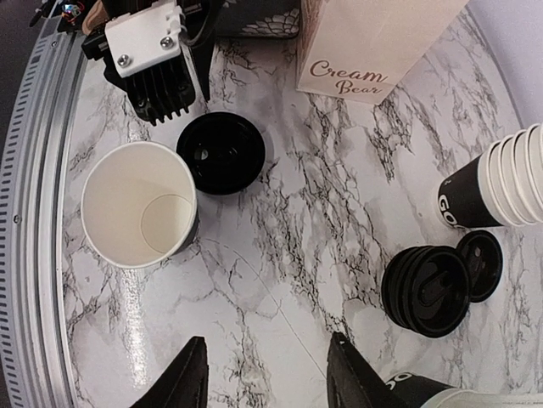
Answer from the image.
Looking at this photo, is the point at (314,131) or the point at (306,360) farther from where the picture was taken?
the point at (314,131)

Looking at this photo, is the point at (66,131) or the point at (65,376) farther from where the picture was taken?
the point at (66,131)

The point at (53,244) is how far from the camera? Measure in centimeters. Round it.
28 cm

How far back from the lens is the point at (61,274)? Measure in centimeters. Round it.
27 cm

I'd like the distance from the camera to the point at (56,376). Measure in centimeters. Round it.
24 cm

